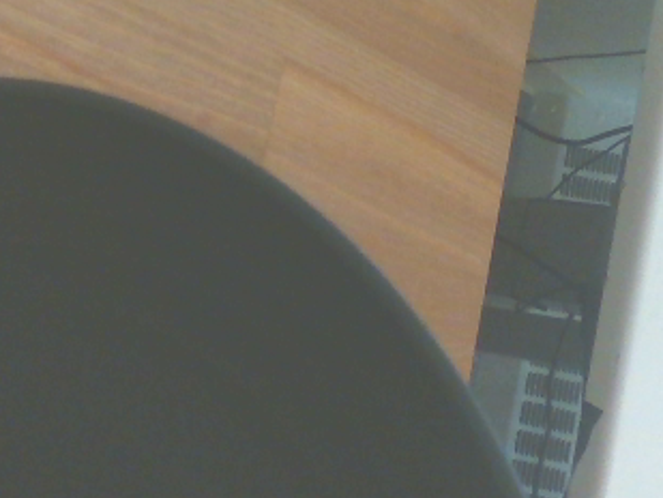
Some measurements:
**From the spot at pixel [262, 93], how far is the spot at pixel [376, 157] in centimeters? Use a full sentence.**
The 3D distance between the spot at pixel [262, 93] and the spot at pixel [376, 157] comes to 7.9cm.

**Assess if the spot at pixel [357, 132] is at a larger distance from the camera than the spot at pixel [621, 481]. (yes/no)**
No.

**I wonder if the spot at pixel [262, 93] is further away from the camera than the spot at pixel [131, 63]. (yes/no)**
Yes.

**how far away is the spot at pixel [612, 490] from the camera in this shot
[centimeters] Use a full sentence.**
Along the camera's viewing axis, the spot at pixel [612, 490] is 69.6cm out.

**Is the gap between the camera and the spot at pixel [387, 250] smaller than 30cm? (yes/no)**
No.

**I want to know how far the spot at pixel [376, 157] is from the camera. [centimeters] Use a full sentence.**
From the lens, the spot at pixel [376, 157] is about 48.1cm away.

**I want to know how far the spot at pixel [612, 490] is from the spot at pixel [621, 481]. [centimeters] Use a full sentence.**
The direct distance between the spot at pixel [612, 490] and the spot at pixel [621, 481] works out to 1.0cm.

